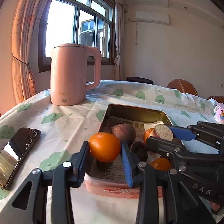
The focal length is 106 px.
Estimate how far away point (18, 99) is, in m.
0.641
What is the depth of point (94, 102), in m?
0.373
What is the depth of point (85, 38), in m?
1.340
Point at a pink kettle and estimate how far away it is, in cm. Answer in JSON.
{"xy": [71, 76], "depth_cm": 31.4}
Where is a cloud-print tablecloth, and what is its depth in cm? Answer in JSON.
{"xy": [66, 124], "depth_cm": 25.5}
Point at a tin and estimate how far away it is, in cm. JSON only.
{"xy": [135, 110], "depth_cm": 25.9}
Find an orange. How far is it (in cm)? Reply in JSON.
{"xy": [104, 146], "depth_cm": 10.5}
